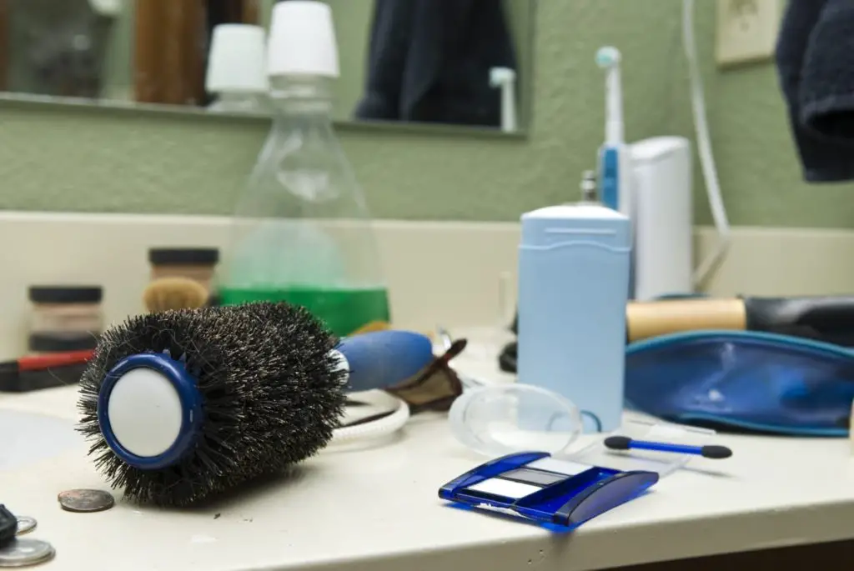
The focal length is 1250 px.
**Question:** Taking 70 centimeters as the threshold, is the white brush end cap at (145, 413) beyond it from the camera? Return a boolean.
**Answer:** False

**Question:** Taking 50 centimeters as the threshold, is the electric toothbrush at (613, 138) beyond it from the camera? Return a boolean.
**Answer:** True

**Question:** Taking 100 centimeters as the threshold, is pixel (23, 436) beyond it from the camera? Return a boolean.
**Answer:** False

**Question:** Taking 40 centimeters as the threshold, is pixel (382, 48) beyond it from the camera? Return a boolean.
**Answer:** True

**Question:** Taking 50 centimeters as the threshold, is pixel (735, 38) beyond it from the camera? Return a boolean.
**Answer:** True

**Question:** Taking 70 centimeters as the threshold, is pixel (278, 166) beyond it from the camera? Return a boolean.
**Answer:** True

